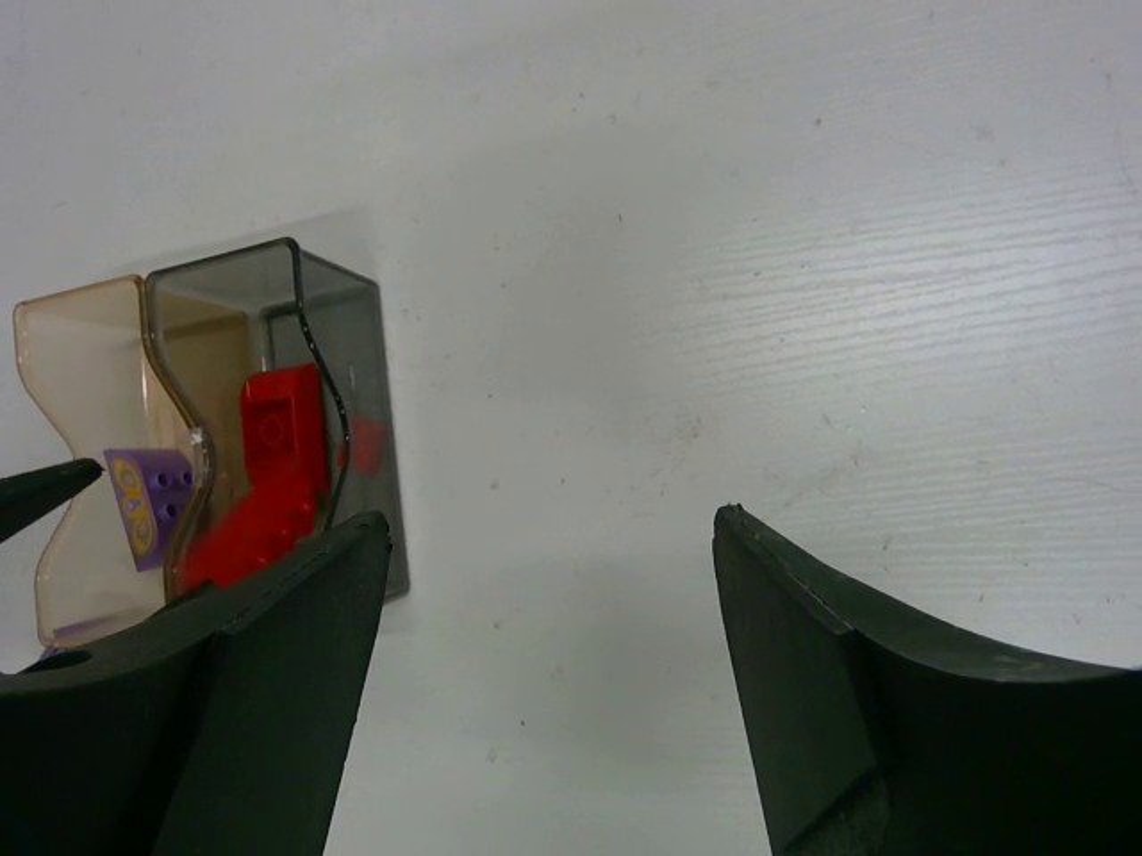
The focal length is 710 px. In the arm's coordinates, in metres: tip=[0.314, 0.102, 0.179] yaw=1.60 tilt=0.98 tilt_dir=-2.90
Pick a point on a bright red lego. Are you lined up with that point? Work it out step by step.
Bright red lego: pixel (282, 423)
Spot straight below the gripper: (678, 503)
Offset right in the image ≈ -0.177 m
Offset up in the image ≈ 0.038 m
Image right, in the arm's axes = (cos(yaw), sin(yaw)) = (cos(1.60), sin(1.60)) = (-0.029, 1.000)
Image up, in the arm's axes = (-sin(yaw), cos(yaw)) = (-1.000, -0.029)
Move = offset right × image right + offset up × image up = -0.177 × (-0.029, 1.000) + 0.038 × (-1.000, -0.029) = (-0.033, -0.178) m
New position = tip + move = (0.314, 0.102) + (-0.033, -0.178) = (0.281, -0.076) m
Distance to move = √((-0.033)² + (-0.178)²) = 0.181 m
Lined up (within 0.02 m)? 0.181 ≥ 0.02, so no
